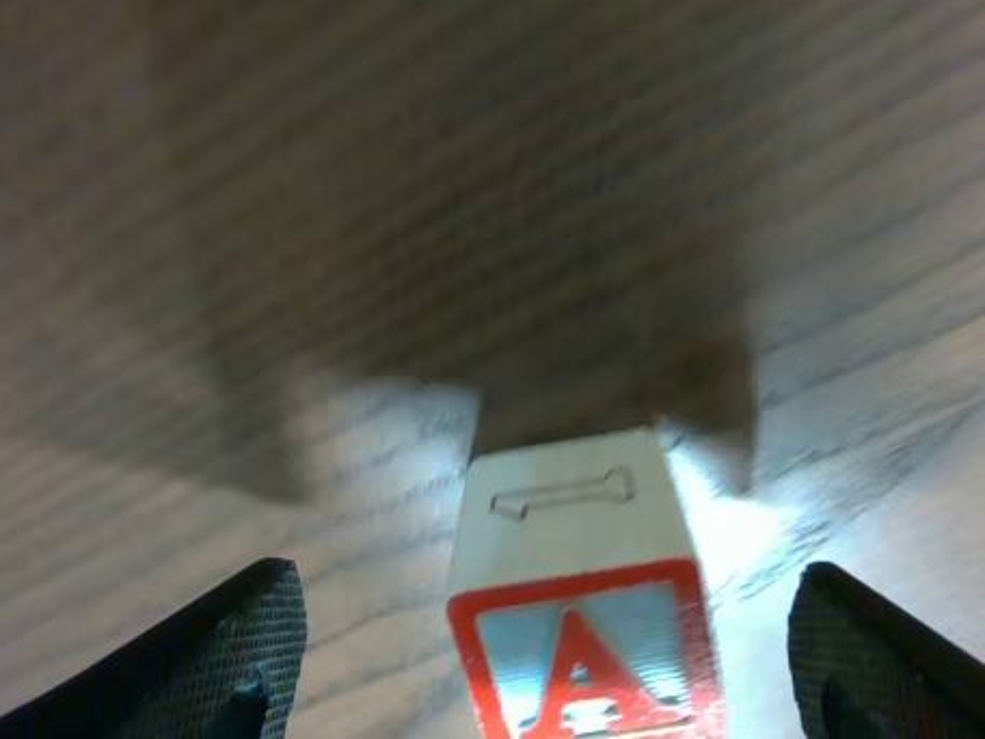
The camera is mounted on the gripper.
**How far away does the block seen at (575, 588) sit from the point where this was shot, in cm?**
The z-distance from the camera to the block seen at (575, 588) is 7.9cm.

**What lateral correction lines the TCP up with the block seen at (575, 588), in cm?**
The left/right gap between the gripper fingers and the block seen at (575, 588) measures 0.5cm right.

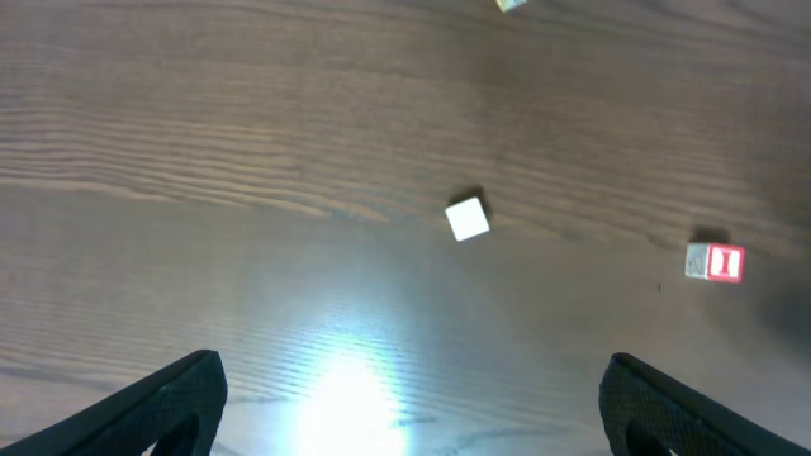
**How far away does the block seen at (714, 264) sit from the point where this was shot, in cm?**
The z-distance from the camera to the block seen at (714, 264) is 35.0cm.

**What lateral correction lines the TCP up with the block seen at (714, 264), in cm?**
The left/right gap between the gripper fingers and the block seen at (714, 264) measures 26.3cm right.

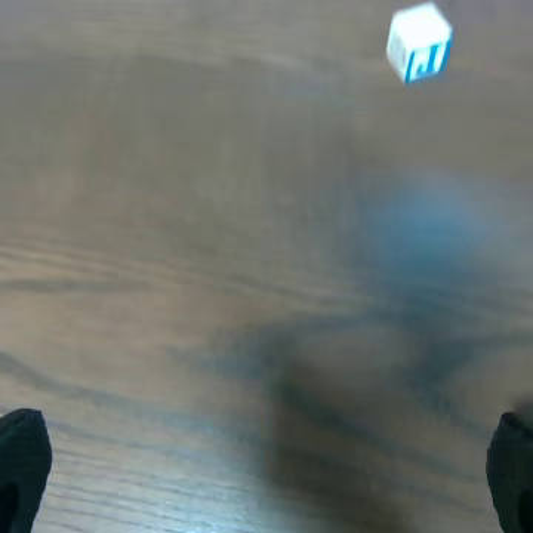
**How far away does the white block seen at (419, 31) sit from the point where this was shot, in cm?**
The z-distance from the camera to the white block seen at (419, 31) is 31.1cm.

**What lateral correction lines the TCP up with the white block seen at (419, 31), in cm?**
The left/right gap between the gripper fingers and the white block seen at (419, 31) measures 10.1cm right.

